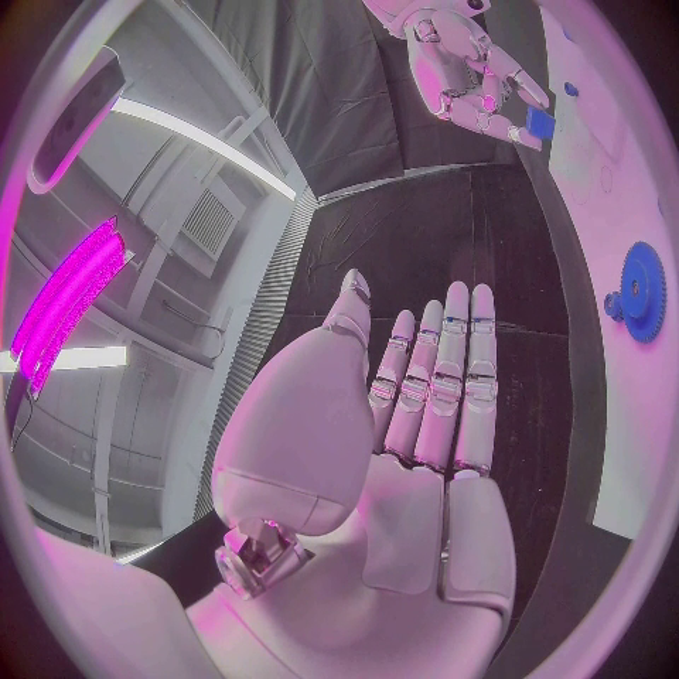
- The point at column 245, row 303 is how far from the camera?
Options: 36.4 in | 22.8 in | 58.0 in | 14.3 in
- 58.0 in
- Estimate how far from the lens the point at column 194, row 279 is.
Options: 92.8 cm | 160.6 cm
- 160.6 cm
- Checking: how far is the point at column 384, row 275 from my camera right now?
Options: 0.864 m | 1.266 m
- 0.864 m
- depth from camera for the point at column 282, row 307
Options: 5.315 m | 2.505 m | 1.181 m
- 1.181 m
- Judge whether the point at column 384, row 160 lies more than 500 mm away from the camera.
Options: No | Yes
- Yes
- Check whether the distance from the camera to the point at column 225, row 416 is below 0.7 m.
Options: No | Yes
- No
